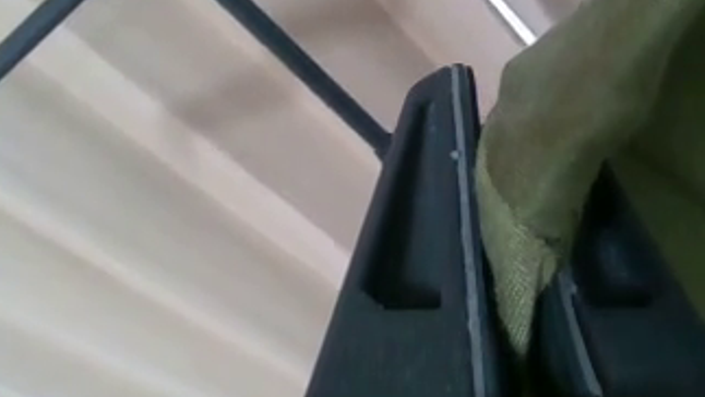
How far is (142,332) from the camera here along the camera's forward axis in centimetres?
117.5

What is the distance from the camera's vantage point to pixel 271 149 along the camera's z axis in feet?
3.201

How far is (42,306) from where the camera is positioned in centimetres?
111.8

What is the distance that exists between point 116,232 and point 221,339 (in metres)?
0.267

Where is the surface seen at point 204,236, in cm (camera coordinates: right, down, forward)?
(-21.1, 5.2, 106.1)

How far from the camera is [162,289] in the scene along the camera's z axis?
1.121 meters

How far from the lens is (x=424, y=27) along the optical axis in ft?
2.904

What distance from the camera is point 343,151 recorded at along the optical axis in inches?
38.74

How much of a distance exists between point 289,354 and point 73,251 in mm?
386

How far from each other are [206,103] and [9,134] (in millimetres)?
241

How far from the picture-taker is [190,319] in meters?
1.168

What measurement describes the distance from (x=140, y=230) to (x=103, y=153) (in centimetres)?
13.5

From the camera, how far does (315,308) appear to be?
1172 mm

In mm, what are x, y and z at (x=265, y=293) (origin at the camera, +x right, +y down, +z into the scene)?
(-133, 144, 1144)

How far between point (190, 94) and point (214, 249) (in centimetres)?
26.3

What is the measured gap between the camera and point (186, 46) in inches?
34.32

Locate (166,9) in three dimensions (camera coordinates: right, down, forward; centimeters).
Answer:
(-21.6, -22.2, 84.3)
